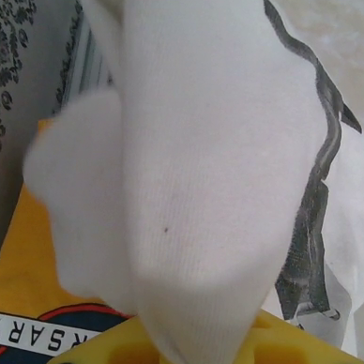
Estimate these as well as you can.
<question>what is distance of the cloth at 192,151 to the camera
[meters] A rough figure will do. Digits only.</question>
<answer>0.06</answer>
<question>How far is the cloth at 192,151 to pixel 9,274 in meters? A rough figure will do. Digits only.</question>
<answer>0.23</answer>
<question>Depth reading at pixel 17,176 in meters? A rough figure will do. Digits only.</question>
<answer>0.30</answer>
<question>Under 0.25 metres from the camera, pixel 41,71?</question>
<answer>No.</answer>
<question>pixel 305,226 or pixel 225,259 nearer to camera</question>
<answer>pixel 225,259</answer>
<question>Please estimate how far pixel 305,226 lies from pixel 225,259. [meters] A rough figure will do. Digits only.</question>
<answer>0.07</answer>
